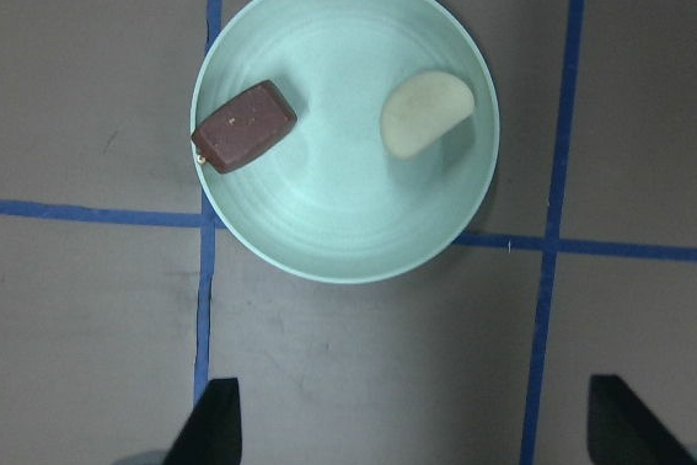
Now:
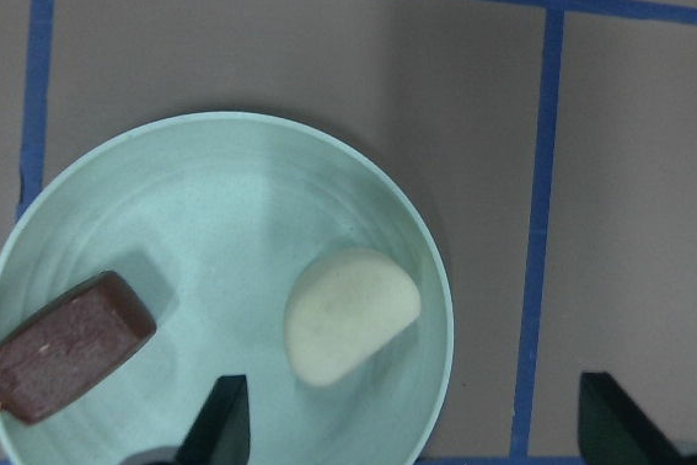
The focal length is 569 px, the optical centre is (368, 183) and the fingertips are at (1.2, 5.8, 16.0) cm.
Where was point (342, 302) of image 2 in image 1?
[418, 99]
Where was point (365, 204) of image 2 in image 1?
[437, 42]
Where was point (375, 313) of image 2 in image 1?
[442, 106]
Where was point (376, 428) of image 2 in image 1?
[444, 203]
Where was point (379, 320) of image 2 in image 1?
[444, 111]
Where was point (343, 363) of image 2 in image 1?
[419, 141]
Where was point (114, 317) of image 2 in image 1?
[273, 105]
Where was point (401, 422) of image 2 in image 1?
[461, 198]
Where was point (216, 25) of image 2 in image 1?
out of view
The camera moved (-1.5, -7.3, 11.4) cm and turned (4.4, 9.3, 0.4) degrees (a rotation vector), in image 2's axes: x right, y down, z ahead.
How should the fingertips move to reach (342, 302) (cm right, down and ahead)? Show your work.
In image 1: (418, 99)
Lens distortion: small
Without the rotation = (418, 99) rotated by (-4.4, -9.3, -0.4) degrees = (325, 143)
Parallax in y = 143 - 302 = -159 px
Pixels from centre = 143 - 183 = -40 px
Depth = (focal length · move down - pixels from centre · move ahead) / parallax = (569 · (-7.3) - (-40) · 11.4) / (-159) = (-4153.7 - (-456)) / (-159) = -3697.7 / (-159) = 23.3 cm
Right of the camera = (x - centre x) · depth / focal length = (342 - 368) · 23.3 / 569 = -1.1 cm
Down from the camera = (y - centre y) · depth / focal length = (302 - 183) · 23.3 / 569 = 4.9 cm
From the fingertips = (right, down, depth) - fingertips = (-1.1, 4.9, 23.3) - (1.2, 5.8, 16.0) = (-2.3, -0.9, 7.3) cm
Between the fingers? no
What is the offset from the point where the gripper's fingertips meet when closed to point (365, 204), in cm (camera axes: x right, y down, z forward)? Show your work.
In image 1: (437, 42)
Lens distortion: small
Without the rotation = (437, 42) rotated by (-4.4, -9.3, -0.4) degrees = (343, 88)
Parallax in y = 88 - 204 = -116 px
Pixels from centre = 88 - 183 = -95 px
Depth = (focal length · move down - pixels from centre · move ahead) / parallax = (569 · (-7.3) - (-95) · 11.4) / (-116) = (-4153.7 - (-1083)) / (-116) = -3070.7 / (-116) = 26.5 cm
Right of the camera = (x - centre x) · depth / focal length = (365 - 368) · 26.5 / 569 = -0.1 cm
Down from the camera = (y - centre y) · depth / focal length = (204 - 183) · 26.5 / 569 = 1.0 cm
From the fingertips = (right, down, depth) - fingertips = (-0.1, 1.0, 26.5) - (1.2, 5.8, 16.0) = (-1.3, -4.8, 10.5) cm
Between the fingers? no
